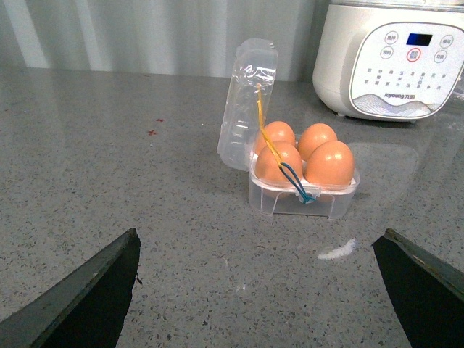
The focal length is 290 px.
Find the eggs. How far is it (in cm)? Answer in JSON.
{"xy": [330, 163], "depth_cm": 24.4}
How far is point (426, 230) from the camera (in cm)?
25.8
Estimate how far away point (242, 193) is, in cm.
29.3
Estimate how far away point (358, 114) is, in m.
0.46
